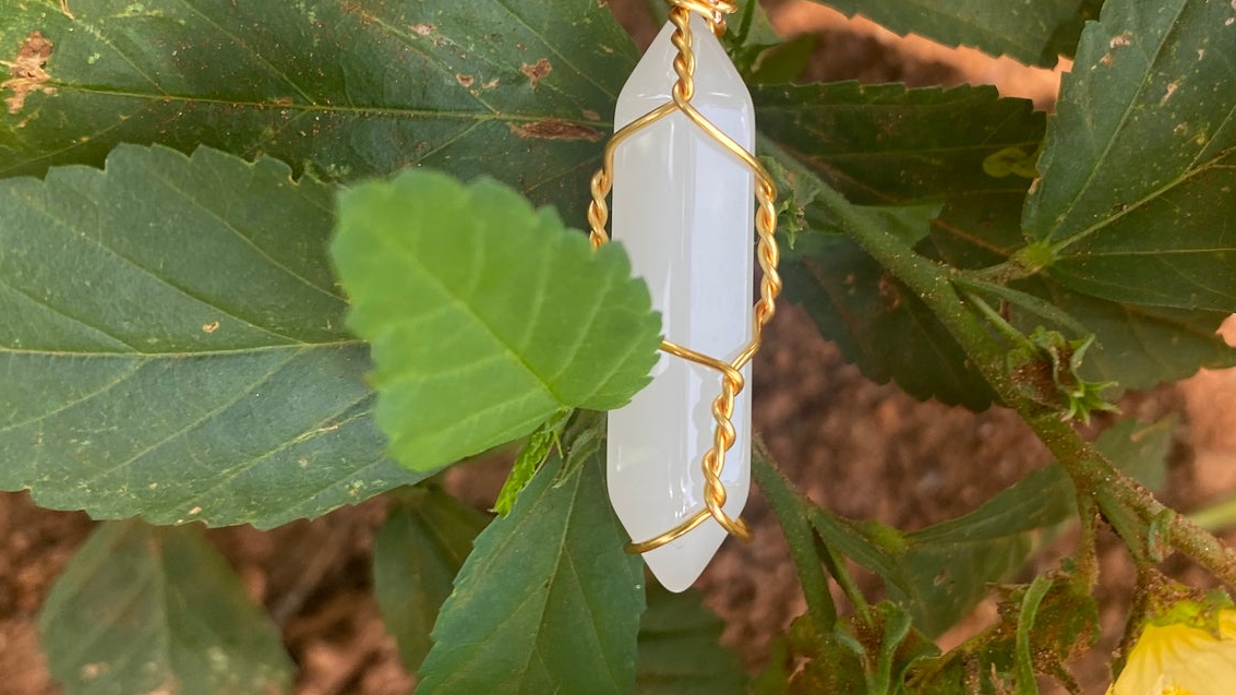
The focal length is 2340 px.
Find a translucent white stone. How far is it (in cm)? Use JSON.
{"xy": [687, 290], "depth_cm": 15.0}
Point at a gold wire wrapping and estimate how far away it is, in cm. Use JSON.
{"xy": [712, 2], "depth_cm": 15.8}
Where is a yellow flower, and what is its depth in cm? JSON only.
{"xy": [1204, 692], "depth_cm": 13.1}
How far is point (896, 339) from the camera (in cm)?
18.3
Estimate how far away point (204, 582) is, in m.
0.206
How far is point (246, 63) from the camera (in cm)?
15.3
